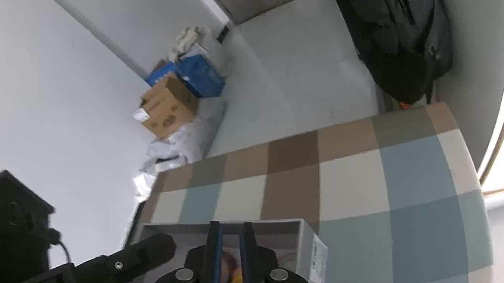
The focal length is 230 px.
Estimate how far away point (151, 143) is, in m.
1.209
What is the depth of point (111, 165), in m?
1.030
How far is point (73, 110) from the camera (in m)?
0.882
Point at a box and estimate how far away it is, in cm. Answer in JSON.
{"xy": [168, 105], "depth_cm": 106.5}
